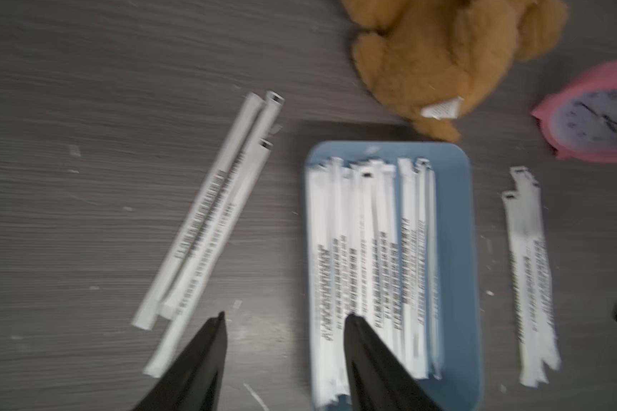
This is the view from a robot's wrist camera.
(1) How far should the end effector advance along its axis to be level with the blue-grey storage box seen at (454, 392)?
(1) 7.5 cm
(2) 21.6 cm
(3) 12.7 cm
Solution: (1)
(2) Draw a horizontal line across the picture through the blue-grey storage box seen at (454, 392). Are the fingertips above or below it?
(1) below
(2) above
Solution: (2)
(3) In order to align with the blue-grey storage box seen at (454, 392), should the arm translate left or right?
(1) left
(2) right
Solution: (2)
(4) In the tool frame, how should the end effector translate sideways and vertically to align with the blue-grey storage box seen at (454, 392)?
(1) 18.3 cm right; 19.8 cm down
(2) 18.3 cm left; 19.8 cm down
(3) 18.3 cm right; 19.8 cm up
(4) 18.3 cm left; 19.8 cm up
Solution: (1)
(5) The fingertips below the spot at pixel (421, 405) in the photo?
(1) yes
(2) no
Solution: (2)
